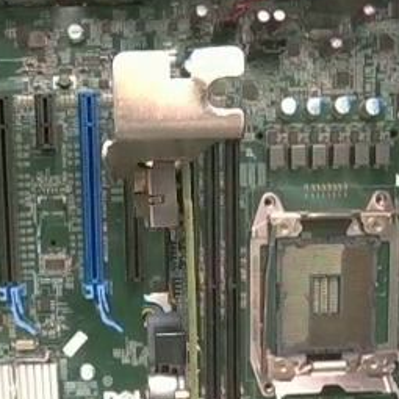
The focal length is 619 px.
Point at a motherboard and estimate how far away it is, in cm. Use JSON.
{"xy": [49, 243], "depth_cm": 30.4}
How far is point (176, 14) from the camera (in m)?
0.293
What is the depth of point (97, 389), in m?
0.314
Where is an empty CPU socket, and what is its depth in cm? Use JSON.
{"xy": [323, 289], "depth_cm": 30.9}
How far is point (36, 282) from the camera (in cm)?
30.6
